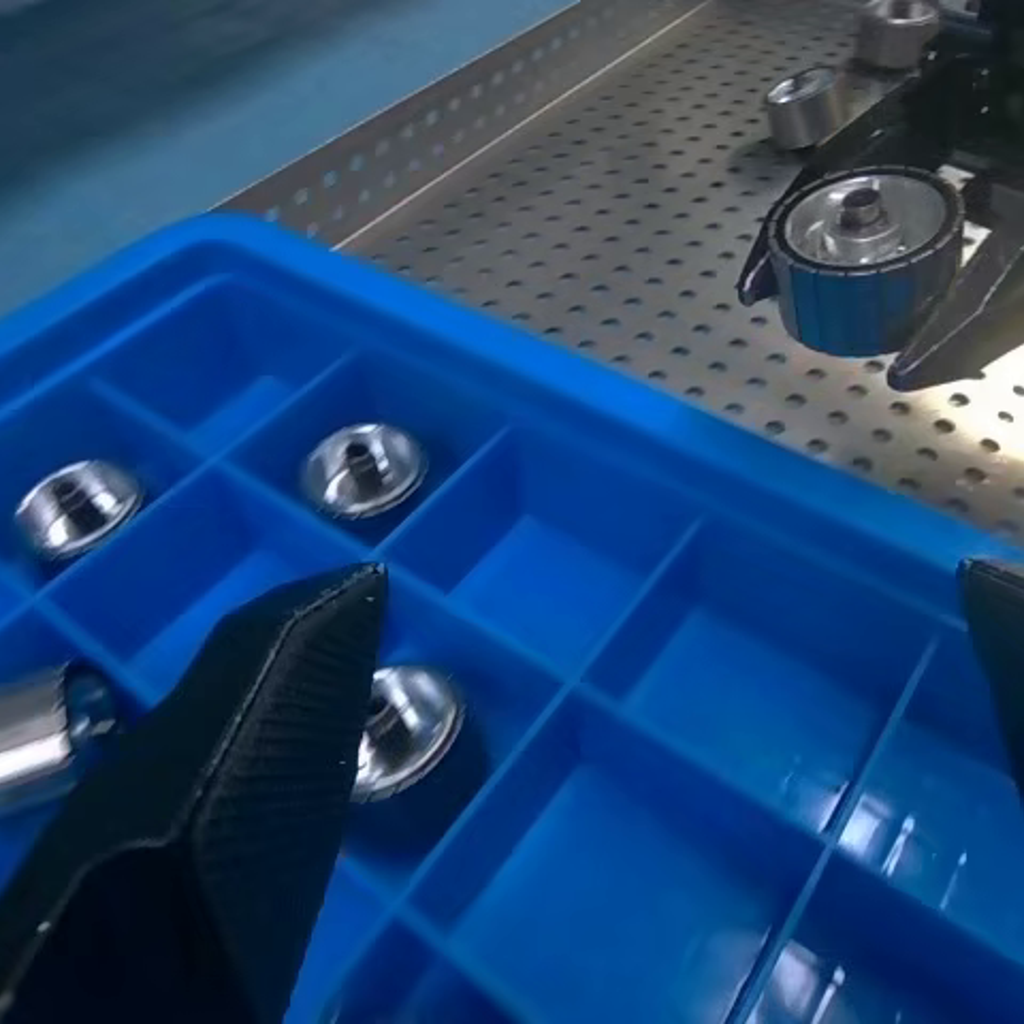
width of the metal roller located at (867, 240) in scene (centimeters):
3.4
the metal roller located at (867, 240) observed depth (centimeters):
16.3
